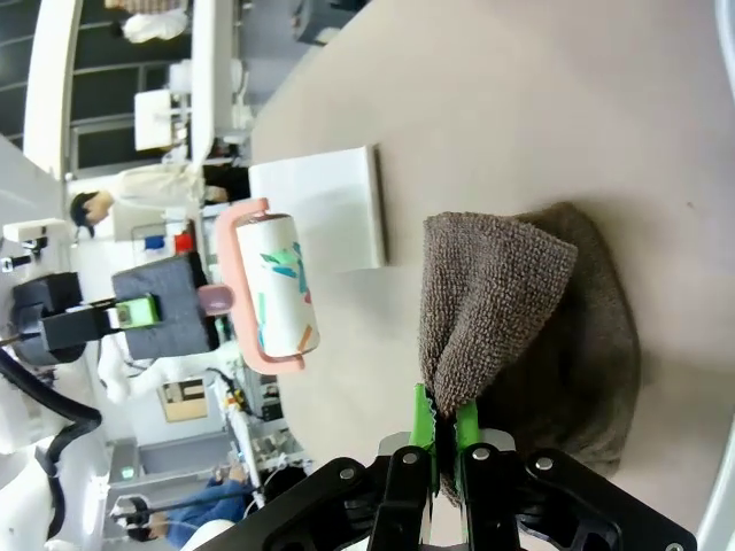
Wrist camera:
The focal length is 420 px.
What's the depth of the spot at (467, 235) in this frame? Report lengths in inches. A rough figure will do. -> ~5 inches
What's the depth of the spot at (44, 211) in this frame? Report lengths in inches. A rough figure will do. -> ~147 inches
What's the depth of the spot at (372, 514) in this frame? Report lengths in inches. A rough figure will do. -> ~4 inches
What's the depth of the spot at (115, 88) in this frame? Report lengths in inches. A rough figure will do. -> ~181 inches
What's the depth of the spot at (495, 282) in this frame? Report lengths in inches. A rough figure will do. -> ~5 inches
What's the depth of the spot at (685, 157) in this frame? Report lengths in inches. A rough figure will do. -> ~5 inches
